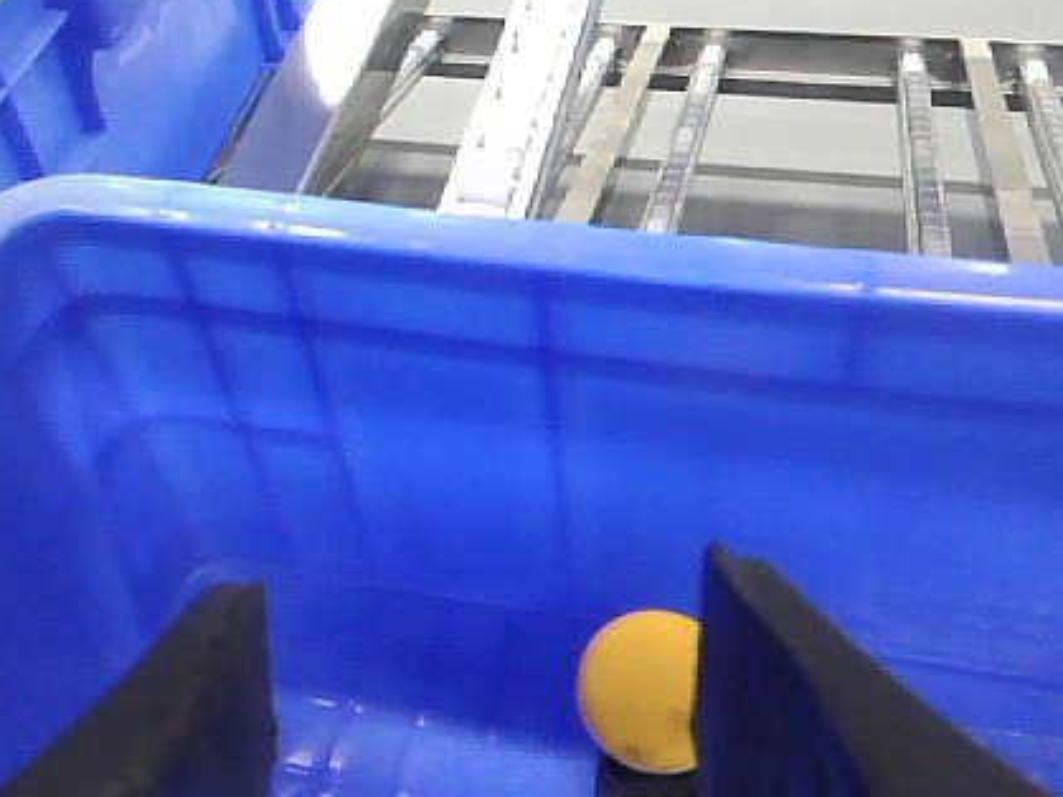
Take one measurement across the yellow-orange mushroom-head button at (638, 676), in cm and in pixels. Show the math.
Actual size ≈ 3.5 cm
Endpoints: (636, 770), (640, 612)
Size in the image = √((640 − 636)² + (770 − 612)²) = 158 px
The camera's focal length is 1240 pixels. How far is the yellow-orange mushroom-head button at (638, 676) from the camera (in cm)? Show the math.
Distance = focal length × actual size / size in the image = 1240 × 3.5 / 158 = 27.5 cm
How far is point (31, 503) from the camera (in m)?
0.320
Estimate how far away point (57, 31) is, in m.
0.405
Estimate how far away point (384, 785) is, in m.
0.354
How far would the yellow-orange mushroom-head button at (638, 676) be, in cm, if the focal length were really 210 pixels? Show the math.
Distance = focal length × actual size / size in the image = 210 × 3.5 / 158 = 4.7 cm
